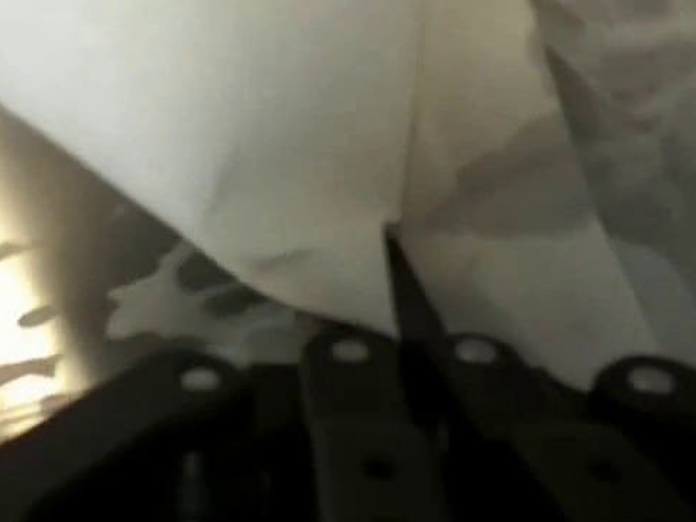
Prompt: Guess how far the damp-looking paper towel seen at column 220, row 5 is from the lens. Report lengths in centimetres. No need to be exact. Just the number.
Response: 12

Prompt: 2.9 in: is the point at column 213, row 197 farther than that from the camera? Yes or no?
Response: yes

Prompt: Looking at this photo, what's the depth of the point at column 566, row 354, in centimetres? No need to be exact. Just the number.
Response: 16

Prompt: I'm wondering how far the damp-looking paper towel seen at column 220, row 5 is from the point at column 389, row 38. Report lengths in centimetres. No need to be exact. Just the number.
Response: 2

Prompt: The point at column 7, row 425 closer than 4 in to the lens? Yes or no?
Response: no

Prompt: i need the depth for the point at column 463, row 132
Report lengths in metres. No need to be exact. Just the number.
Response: 0.15

